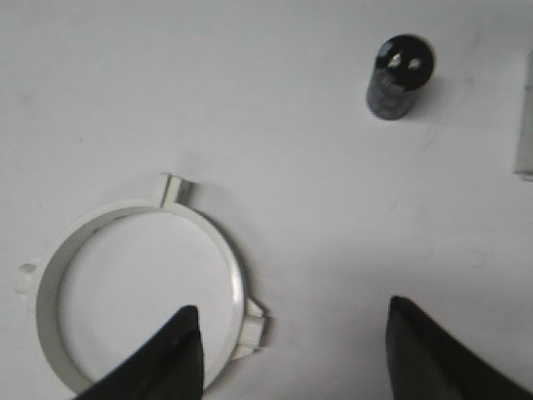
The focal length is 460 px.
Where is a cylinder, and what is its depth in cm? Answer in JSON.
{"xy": [400, 75], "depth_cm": 23.5}
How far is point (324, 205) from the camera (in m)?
0.276
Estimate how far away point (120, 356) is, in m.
0.267
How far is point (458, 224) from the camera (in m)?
0.272
